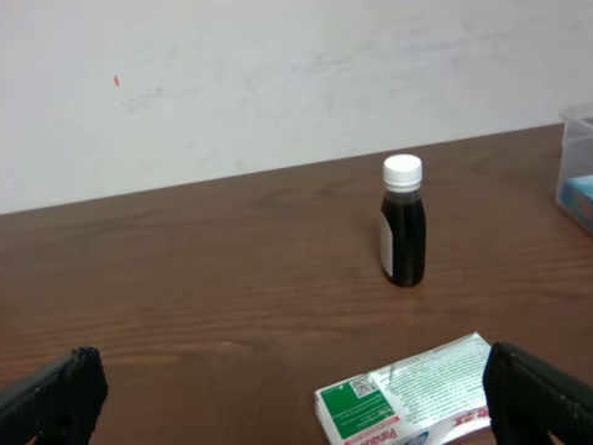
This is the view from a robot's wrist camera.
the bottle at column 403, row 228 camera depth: 329 mm.
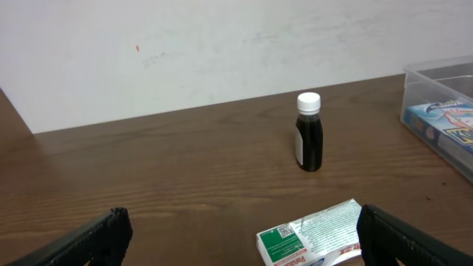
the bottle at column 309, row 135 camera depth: 329 mm.
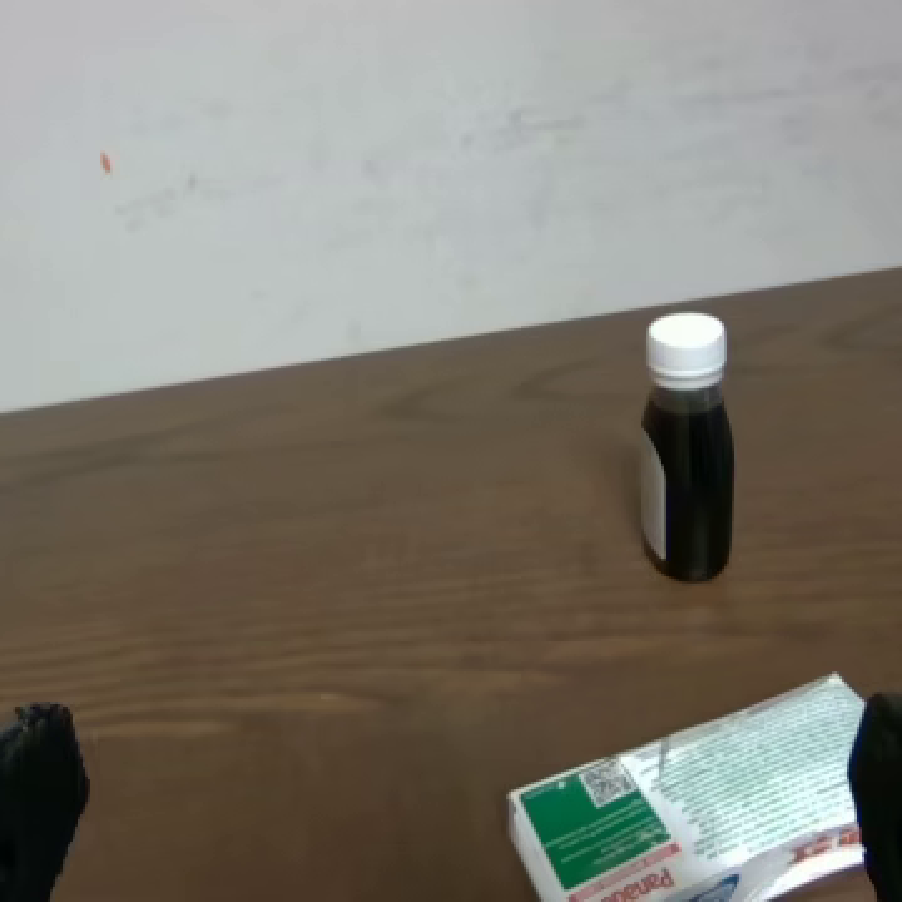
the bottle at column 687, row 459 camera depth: 329 mm.
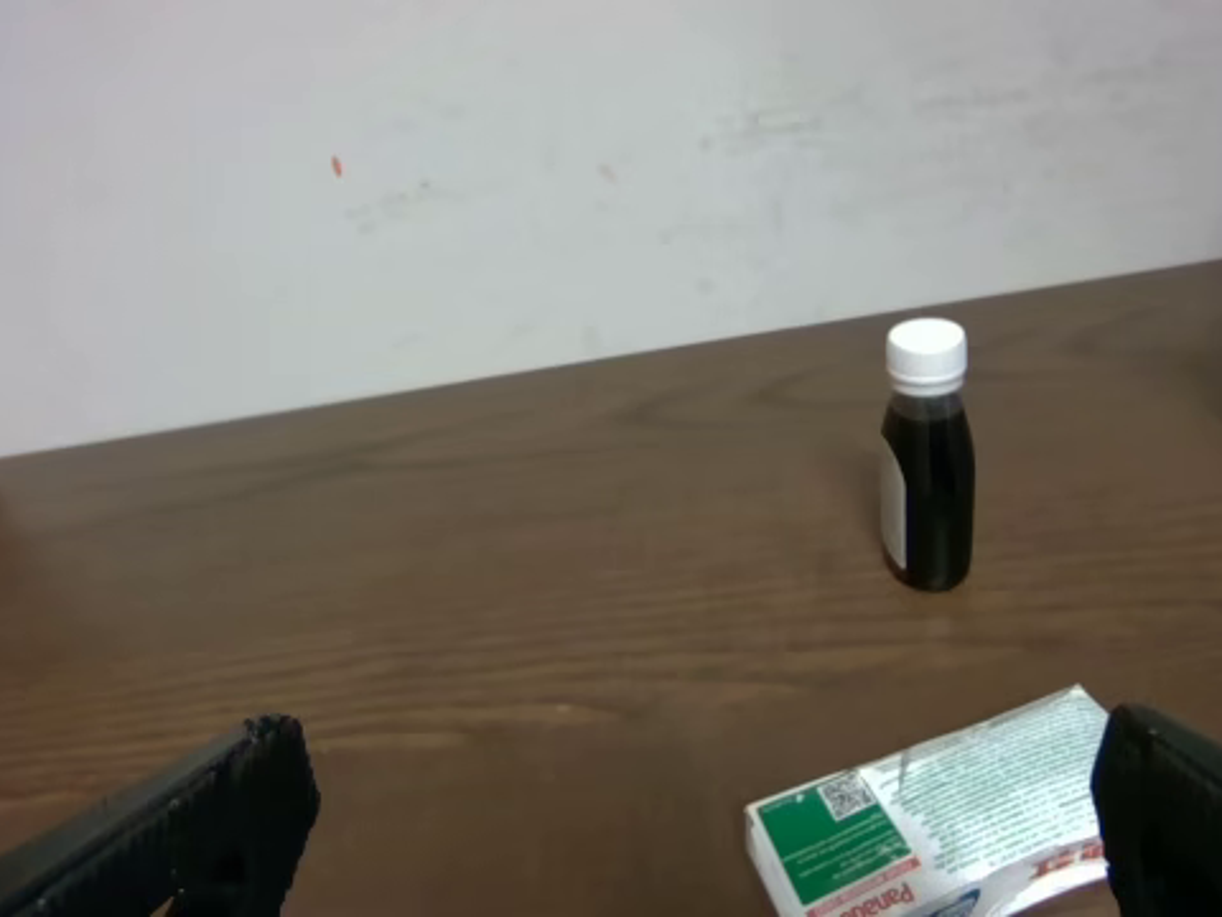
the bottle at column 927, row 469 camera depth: 329 mm.
